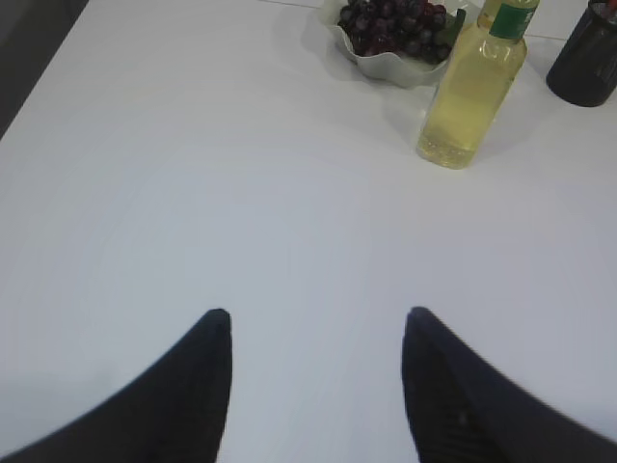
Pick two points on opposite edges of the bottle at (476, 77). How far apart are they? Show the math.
Actual size ≈ 5.9 cm
Opposite edges: (448, 66), (508, 90)
Apparent size = √((508 − 448)² + (90 − 66)²) = 65 px
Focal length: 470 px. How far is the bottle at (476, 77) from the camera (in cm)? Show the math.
Distance from the camera = focal length × actual size ÷ apparent size = 470 × 5.9 ÷ 65 = 42.7 cm
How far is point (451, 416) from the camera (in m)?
0.09
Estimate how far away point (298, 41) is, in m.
0.63
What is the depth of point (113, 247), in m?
0.41
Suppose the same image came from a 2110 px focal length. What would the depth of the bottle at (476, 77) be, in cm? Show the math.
Distance from the camera = focal length × actual size ÷ apparent size = 2110 × 5.9 ÷ 65 = 191.5 cm
